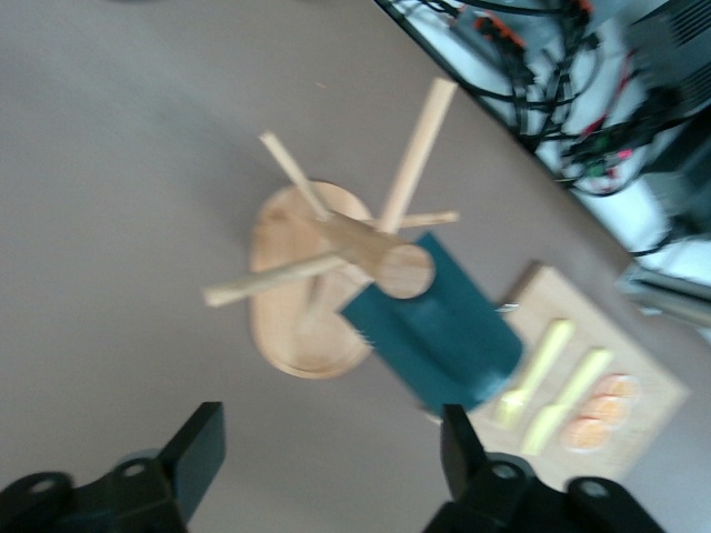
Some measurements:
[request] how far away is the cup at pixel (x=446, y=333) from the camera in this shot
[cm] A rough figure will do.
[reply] 21 cm
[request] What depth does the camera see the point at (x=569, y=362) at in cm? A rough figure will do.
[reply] 57 cm
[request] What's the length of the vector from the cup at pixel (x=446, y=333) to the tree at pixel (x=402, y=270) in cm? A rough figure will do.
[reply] 5 cm
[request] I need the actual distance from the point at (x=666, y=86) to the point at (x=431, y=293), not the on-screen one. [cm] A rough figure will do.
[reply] 50 cm
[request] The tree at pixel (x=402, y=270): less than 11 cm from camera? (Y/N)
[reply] N
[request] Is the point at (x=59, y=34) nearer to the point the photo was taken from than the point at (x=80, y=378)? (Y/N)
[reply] Y
